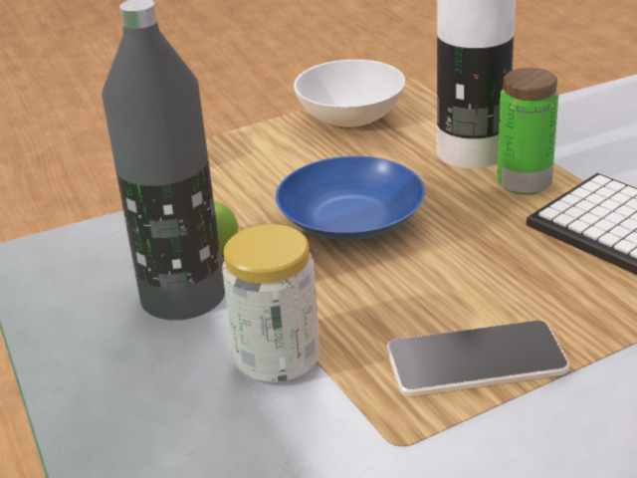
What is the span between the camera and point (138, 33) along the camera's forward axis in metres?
0.902

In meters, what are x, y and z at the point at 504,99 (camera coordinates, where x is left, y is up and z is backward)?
(-0.204, 0.154, -1.147)

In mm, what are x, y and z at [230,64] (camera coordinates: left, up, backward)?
(260, 515, -3073)

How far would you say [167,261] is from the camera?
998 mm

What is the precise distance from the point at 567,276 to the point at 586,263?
0.104ft

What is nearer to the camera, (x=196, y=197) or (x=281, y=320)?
(x=281, y=320)

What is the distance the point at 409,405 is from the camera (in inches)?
35.89

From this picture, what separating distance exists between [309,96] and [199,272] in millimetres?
453

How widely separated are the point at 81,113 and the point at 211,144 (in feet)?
5.280

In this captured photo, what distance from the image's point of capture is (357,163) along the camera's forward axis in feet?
4.009

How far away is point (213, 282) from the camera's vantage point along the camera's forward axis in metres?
1.037

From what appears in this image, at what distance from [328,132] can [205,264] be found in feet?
1.288

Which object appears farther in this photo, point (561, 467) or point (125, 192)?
point (125, 192)

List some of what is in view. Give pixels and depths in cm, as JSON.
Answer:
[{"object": "jar", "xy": [528, 130], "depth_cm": 114.5}]

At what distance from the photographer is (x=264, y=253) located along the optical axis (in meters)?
0.898

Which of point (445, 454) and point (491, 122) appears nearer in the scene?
point (445, 454)

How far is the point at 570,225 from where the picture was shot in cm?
110.6

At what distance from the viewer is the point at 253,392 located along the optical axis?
940 mm
